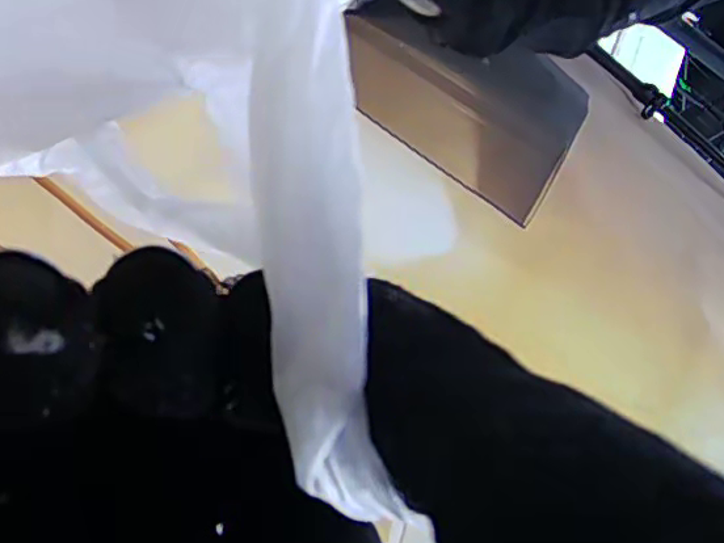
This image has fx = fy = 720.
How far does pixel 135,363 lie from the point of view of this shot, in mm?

Around 84 mm.

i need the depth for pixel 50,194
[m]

Around 0.543 m.

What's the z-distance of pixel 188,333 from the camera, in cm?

Around 8.8 cm.

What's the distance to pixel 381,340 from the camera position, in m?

Around 0.083 m.

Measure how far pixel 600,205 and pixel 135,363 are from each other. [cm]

Around 75.3 cm.

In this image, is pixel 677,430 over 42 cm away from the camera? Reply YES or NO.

YES.

